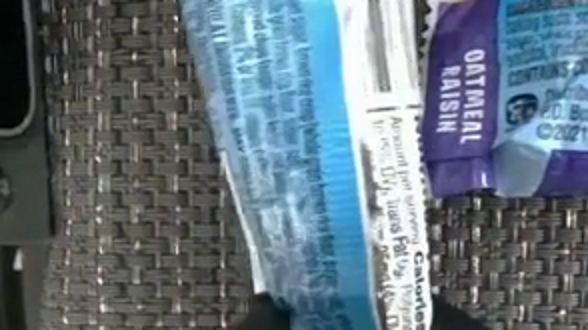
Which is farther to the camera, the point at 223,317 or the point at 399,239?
the point at 223,317

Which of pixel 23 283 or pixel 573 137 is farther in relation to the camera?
pixel 23 283

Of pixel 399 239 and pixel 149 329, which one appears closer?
pixel 399 239

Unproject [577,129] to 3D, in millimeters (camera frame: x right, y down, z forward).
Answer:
(35, -4, 81)

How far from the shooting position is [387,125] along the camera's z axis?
0.082 m

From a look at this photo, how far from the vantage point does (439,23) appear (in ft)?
0.311

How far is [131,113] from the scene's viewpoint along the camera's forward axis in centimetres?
10.6

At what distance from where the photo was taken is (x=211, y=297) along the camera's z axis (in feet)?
0.345

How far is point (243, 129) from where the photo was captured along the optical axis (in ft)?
0.271

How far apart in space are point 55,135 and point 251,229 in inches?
1.63

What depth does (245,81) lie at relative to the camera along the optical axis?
8.2 cm

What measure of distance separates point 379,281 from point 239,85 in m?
0.030

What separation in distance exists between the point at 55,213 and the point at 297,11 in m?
0.056

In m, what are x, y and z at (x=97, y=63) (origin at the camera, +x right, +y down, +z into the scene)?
(-0.031, -0.016, 0.106)

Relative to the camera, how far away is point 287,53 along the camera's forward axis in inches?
3.19

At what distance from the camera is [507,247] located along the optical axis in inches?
3.85

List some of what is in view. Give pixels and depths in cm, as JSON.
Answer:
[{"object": "light-blue granola bar", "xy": [307, 163], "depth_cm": 8.2}]

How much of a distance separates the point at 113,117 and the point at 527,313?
0.072 metres
